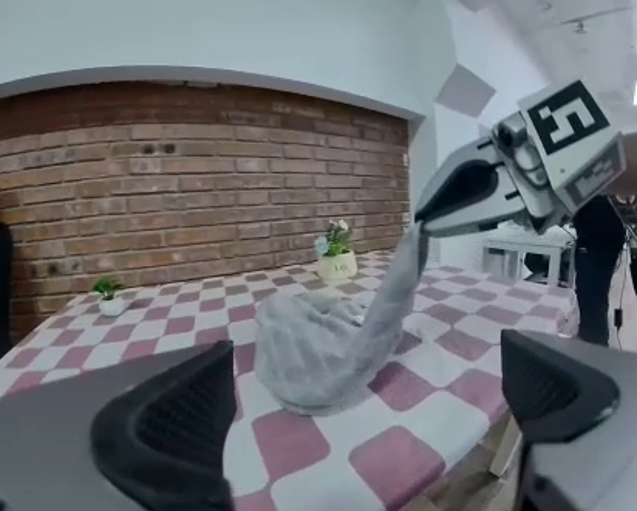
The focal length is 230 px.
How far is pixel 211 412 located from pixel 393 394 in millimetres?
243

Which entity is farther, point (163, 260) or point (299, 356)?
point (163, 260)

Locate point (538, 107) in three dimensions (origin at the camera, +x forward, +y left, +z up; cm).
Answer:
(10.6, -16.7, 11.3)

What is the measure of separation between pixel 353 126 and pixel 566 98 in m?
0.980

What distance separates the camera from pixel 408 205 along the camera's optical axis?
3.755ft

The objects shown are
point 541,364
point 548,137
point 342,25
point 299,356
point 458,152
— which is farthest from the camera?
point 342,25

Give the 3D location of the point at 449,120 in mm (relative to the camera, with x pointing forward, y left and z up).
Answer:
(921, -638, 679)

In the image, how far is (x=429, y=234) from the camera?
0.213m

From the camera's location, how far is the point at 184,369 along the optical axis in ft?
0.270

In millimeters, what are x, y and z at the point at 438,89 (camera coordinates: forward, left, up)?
(816, -532, 775)

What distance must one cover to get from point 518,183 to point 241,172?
0.839 meters

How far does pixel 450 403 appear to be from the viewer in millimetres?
224

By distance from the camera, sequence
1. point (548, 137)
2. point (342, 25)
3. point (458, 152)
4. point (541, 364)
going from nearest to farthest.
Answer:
point (541, 364)
point (548, 137)
point (458, 152)
point (342, 25)

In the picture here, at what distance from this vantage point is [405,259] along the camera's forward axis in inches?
8.83

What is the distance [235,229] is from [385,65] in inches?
37.38

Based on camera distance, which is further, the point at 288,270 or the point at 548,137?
the point at 288,270

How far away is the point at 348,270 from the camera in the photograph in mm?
725

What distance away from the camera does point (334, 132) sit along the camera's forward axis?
3.006ft

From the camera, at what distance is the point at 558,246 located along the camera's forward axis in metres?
0.815

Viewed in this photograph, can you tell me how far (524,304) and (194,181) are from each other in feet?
3.328

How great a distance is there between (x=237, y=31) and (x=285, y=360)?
0.938 meters

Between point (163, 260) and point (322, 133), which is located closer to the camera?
point (163, 260)

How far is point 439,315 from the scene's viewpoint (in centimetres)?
42.9
